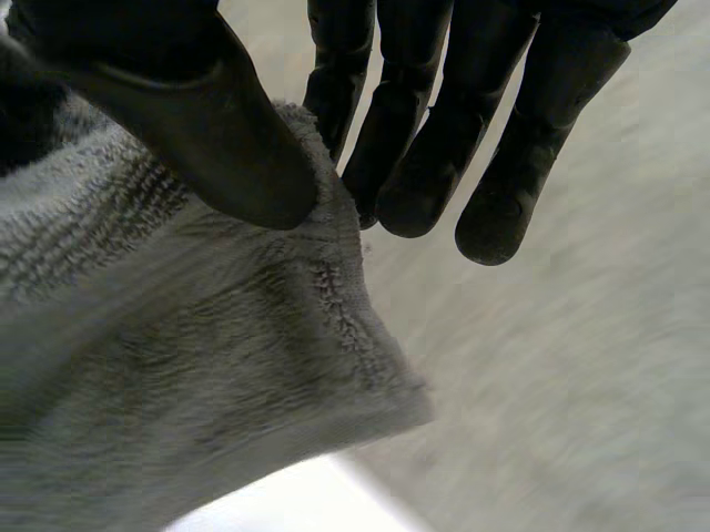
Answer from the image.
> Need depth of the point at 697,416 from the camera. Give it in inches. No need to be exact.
19
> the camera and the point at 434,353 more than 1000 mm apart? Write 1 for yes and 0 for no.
0
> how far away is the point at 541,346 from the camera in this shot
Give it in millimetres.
544
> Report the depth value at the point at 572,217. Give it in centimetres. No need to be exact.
55
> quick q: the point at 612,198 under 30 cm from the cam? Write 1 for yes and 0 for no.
0
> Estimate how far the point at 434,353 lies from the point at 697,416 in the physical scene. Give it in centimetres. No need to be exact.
30
